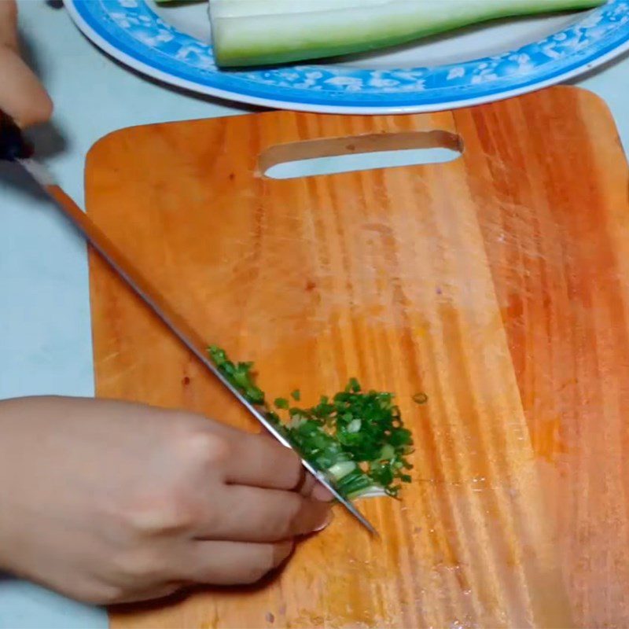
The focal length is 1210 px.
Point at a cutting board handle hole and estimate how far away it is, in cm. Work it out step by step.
Position in the image: (358, 154)
Edge pixels: (259, 163), (462, 143)
Size in pixels = √((462 - 259)² + (163 - 143)²) = 204 px
Actual size ≈ 10.0 cm
Distance = focal length · actual size / size in pixels = 1210 · 10.0 / 204 = 59.3 cm
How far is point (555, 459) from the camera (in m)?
0.507
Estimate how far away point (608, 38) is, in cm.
60.7
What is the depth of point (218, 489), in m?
0.444
